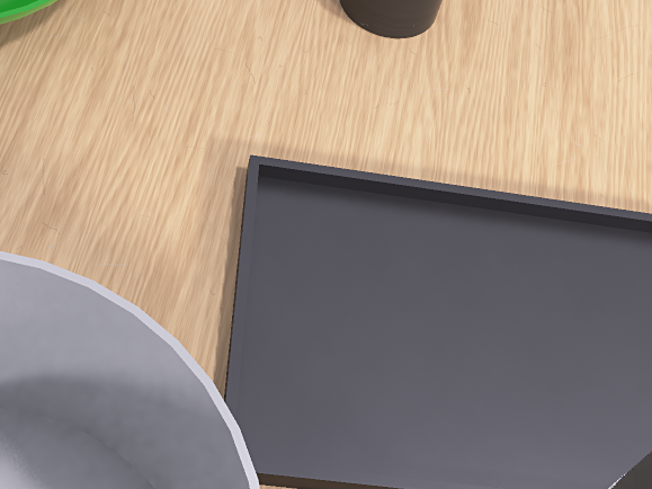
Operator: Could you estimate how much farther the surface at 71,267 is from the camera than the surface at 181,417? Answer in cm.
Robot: It's 11.5 centimeters farther away.
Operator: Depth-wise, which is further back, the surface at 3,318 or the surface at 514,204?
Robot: The surface at 514,204 is the farther one.
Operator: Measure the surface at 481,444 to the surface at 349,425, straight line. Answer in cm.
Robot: Roughly 5.8 centimeters.
